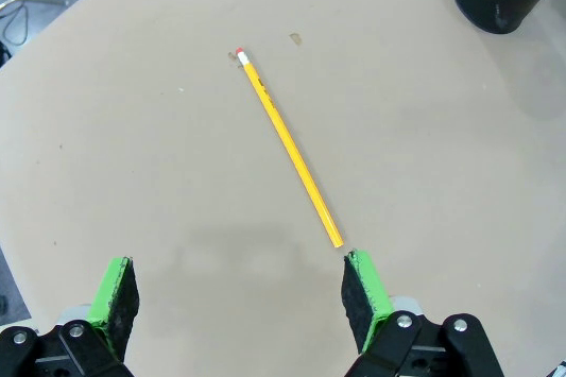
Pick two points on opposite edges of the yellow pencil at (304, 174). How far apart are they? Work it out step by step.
True size ≈ 18.5 cm
Edges: (240, 47), (340, 245)
Apparent size = √((340 - 240)² + (245 - 47)²) = 222 px
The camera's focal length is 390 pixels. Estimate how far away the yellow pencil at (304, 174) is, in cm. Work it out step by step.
Depth = focal length × true size / apparent size = 390 × 18.5 / 222 = 32.5 cm
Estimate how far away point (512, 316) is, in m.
0.245
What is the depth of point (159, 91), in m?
0.345
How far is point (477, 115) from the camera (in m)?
0.277
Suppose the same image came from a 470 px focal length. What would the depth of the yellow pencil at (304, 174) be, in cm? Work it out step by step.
Depth = focal length × true size / apparent size = 470 × 18.5 / 222 = 39.2 cm
